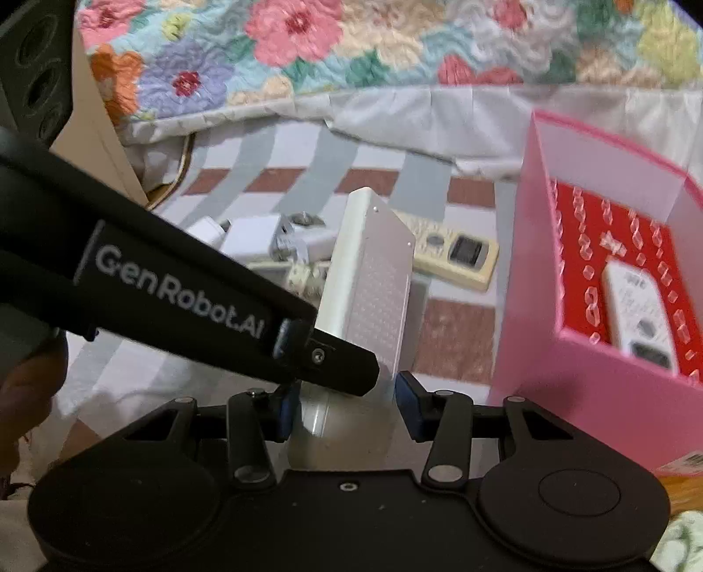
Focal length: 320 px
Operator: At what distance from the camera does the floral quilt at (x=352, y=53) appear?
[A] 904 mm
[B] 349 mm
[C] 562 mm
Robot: [B]
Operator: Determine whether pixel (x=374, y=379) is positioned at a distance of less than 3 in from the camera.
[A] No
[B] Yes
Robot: [A]
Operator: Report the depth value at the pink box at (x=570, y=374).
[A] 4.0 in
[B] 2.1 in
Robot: [A]
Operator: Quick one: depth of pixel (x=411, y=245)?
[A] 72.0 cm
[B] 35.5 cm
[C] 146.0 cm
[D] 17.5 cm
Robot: [D]
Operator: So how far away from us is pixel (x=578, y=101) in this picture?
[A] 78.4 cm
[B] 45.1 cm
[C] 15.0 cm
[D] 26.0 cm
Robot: [D]
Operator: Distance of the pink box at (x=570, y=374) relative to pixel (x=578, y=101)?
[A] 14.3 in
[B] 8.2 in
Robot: [A]
